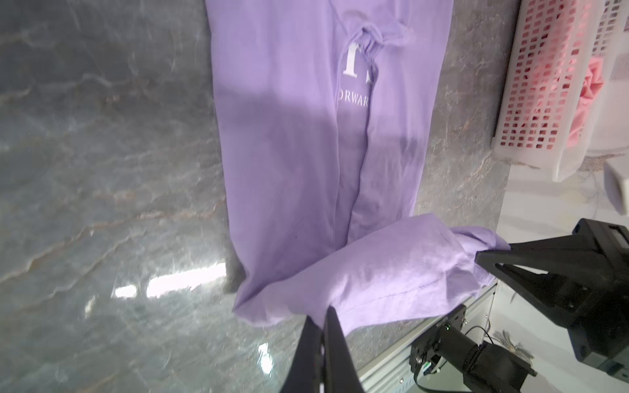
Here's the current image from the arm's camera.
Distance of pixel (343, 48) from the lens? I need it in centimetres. 20.1 centimeters
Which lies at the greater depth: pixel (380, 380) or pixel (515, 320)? Pixel (515, 320)
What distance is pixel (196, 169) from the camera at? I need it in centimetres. 16.6 centimeters
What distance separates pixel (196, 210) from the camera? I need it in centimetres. 17.3 centimeters
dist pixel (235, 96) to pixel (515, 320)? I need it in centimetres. 88.7 centimeters
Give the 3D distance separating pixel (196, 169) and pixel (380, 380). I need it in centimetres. 45.4 centimeters
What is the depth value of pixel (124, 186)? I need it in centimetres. 14.6 centimeters
